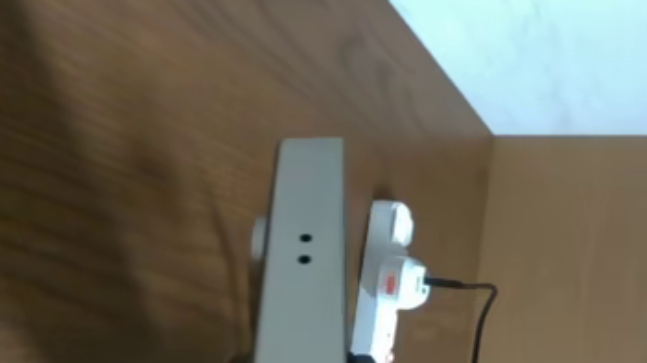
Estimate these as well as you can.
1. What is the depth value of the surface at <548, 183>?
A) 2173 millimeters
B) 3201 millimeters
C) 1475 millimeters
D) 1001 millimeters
D)
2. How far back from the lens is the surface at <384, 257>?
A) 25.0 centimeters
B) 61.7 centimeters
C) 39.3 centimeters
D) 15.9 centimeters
B)
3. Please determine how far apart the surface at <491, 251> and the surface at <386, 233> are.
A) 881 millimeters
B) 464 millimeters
B)
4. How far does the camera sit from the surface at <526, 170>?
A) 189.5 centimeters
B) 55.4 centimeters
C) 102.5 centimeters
C)
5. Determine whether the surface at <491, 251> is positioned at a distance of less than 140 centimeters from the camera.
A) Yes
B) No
A)
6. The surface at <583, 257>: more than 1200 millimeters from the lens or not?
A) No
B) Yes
A)
